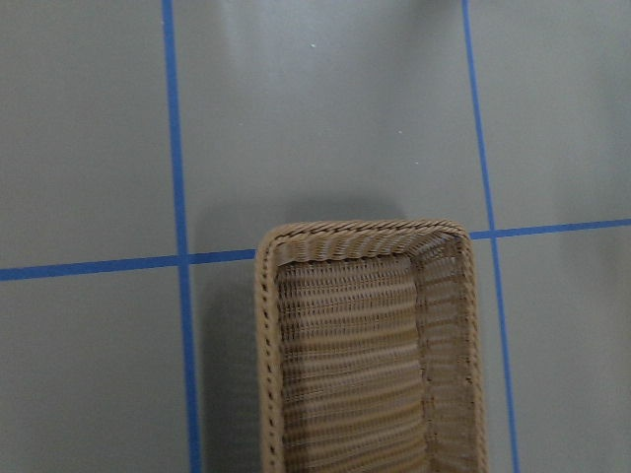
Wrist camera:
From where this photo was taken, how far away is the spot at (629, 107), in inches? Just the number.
30.2

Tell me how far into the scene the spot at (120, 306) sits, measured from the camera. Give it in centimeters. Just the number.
41.6

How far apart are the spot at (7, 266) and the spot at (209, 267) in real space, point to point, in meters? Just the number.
0.169

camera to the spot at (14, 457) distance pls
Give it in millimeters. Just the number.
373

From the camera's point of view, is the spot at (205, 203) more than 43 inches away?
no

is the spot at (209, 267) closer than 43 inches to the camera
yes

